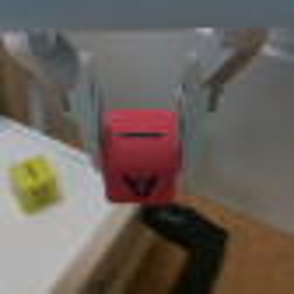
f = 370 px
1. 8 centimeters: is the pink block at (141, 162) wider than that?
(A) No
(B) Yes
(A) No
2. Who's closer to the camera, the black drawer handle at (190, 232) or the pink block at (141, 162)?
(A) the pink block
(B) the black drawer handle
(A) the pink block
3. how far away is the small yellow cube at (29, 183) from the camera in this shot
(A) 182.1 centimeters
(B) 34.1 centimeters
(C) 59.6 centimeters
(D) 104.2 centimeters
(B) 34.1 centimeters
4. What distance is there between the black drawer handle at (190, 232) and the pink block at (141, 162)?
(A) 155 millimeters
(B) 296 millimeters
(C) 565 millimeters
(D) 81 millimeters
(A) 155 millimeters
